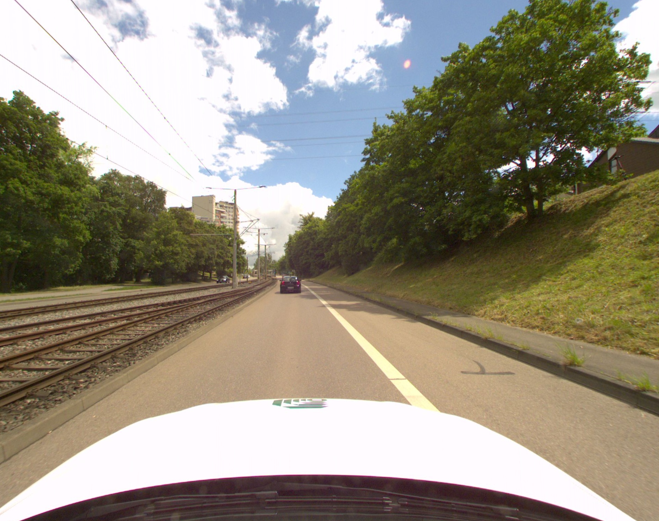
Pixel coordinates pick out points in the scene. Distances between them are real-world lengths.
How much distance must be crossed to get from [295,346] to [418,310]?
5.70 metres

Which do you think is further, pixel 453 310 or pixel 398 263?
pixel 398 263

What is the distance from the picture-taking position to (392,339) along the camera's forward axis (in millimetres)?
7914

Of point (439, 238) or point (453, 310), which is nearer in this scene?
point (453, 310)

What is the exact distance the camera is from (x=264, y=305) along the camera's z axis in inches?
647

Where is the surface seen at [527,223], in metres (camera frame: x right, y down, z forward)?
(10.38, -1.92, 19.10)

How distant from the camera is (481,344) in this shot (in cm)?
726

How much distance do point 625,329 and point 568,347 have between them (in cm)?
111

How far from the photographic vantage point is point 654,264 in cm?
862

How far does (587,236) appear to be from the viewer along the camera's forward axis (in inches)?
513

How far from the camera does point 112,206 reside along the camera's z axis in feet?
141

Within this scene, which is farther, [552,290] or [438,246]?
[438,246]

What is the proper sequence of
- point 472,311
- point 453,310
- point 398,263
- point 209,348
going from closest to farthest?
point 209,348 < point 472,311 < point 453,310 < point 398,263

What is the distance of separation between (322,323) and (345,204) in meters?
38.4

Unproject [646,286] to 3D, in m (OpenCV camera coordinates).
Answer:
(6.52, 0.55, 7.70)

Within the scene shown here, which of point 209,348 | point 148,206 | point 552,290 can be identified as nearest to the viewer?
point 209,348

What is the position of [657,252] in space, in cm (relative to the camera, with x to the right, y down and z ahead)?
(811, -19, 932)

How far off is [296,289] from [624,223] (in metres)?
18.8

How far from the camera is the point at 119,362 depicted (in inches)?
218

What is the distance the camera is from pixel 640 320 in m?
6.49

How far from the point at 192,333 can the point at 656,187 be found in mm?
16523

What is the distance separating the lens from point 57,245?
2646cm

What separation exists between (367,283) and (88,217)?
3374 centimetres
